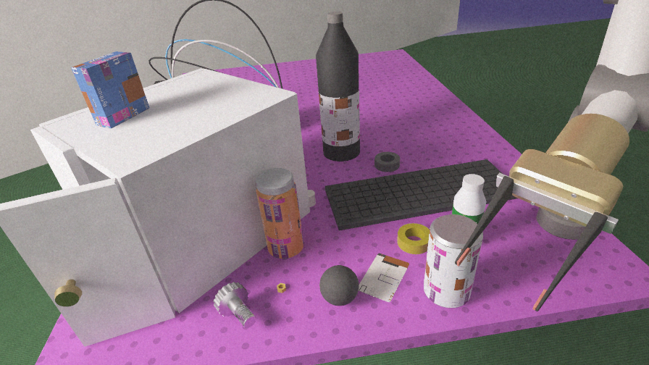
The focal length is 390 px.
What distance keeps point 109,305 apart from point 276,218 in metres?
0.249

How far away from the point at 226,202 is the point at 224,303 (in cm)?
14.2

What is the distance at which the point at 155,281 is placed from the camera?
1.704 feet

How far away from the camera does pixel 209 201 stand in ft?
1.807

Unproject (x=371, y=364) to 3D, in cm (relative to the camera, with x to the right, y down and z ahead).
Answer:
(17.3, 67.4, 144.4)

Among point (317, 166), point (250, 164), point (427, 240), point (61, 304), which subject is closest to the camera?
point (61, 304)

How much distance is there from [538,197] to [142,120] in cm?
52.6

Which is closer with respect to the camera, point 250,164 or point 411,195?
point 250,164

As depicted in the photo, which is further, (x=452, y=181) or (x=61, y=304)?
(x=452, y=181)

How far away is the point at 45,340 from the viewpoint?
162.5 cm

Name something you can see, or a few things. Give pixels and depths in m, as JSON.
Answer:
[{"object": "keyboard", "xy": [405, 194], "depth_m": 0.749}, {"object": "bolt", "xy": [235, 303], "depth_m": 0.540}, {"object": "card", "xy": [383, 277], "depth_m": 0.603}]

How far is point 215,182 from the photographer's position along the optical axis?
54.8cm

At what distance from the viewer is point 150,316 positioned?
0.548m

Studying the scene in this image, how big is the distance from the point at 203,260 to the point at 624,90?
57.3cm

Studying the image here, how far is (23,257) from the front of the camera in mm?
439

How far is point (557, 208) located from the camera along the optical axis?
1.286 ft

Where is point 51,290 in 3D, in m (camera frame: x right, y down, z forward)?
(-0.331, 0.131, 0.473)

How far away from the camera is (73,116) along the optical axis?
603mm
